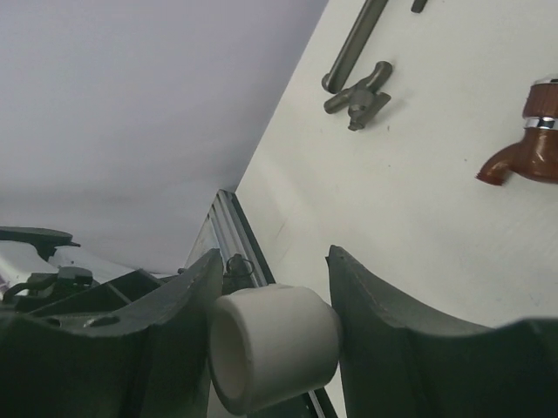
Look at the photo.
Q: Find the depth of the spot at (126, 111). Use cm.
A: 62.6 centimetres
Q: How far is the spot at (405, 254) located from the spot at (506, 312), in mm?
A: 100 millimetres
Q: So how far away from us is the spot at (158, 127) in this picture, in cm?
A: 66.2 centimetres
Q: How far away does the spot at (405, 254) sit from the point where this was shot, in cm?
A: 33.2 centimetres
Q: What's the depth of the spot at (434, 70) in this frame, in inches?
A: 13.8 inches
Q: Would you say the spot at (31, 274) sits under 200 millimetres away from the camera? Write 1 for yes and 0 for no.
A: 0
